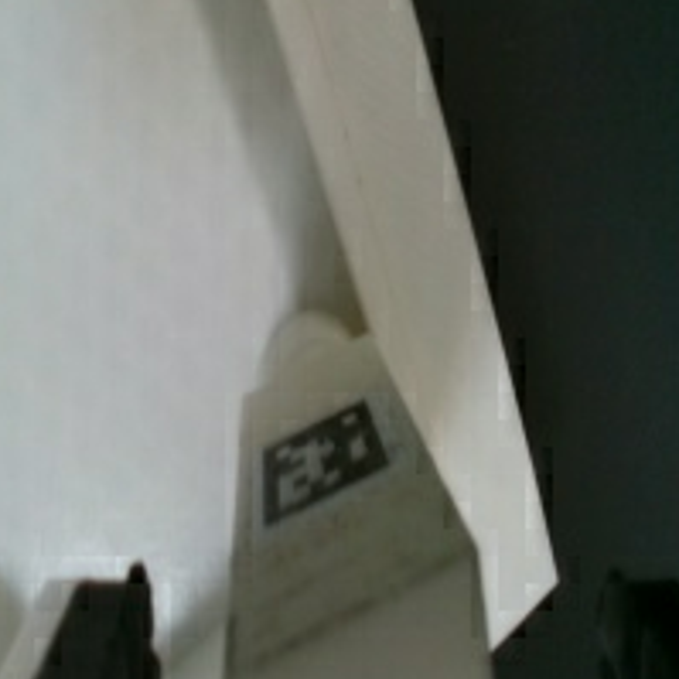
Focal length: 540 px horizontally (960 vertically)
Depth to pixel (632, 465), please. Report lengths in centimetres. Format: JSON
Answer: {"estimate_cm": 16.8}
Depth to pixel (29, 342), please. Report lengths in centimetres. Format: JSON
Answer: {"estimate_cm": 14.1}
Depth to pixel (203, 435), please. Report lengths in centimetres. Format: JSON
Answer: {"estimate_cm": 14.9}
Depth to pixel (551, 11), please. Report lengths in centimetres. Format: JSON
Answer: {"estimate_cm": 14.9}
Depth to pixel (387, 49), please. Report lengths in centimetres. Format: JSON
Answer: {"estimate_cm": 11.7}
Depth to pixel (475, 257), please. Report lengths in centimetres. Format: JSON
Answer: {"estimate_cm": 12.5}
